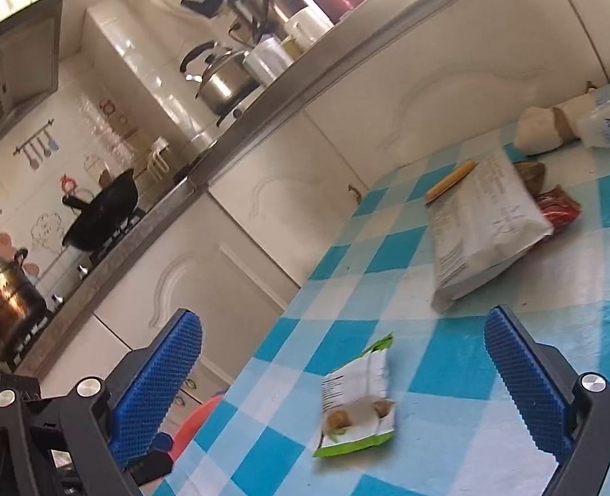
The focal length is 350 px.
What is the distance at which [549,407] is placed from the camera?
61 mm

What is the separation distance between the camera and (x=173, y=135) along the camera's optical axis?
114.6cm

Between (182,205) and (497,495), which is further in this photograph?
(182,205)

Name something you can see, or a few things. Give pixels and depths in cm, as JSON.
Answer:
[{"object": "white paper packet", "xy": [480, 223], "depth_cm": 21.0}, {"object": "red wrapper", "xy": [560, 208], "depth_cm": 18.0}]

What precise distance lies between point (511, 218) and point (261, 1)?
33.99 inches

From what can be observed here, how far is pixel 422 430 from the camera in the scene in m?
0.16

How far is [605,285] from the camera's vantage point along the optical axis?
0.14 metres

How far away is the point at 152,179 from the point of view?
47.11 inches

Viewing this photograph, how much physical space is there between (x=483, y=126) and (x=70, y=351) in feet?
2.79

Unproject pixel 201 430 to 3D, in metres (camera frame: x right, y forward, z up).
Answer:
(-0.109, 0.315, -0.187)

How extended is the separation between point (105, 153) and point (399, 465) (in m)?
1.40

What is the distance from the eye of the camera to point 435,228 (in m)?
0.28

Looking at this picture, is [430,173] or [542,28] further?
[430,173]

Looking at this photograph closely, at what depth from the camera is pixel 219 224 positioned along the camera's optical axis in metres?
0.86

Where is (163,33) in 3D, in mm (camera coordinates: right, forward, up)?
(-550, 1051, 766)

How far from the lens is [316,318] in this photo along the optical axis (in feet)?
1.11

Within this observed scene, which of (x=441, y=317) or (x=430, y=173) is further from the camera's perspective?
(x=430, y=173)

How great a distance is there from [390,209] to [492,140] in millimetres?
149
